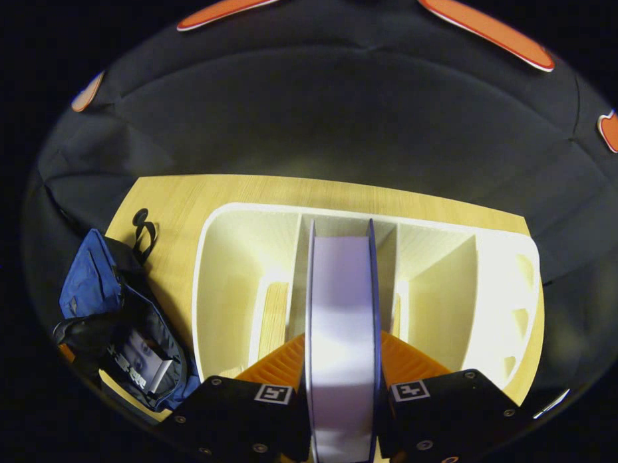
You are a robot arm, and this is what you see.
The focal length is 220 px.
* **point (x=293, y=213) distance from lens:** 16.5 centimetres.
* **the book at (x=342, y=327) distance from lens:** 11.0 centimetres.
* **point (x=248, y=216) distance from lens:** 17.9 centimetres.
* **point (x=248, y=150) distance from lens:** 33.1 centimetres.
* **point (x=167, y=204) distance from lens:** 40.7 centimetres.
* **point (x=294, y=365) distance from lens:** 9.4 centimetres.
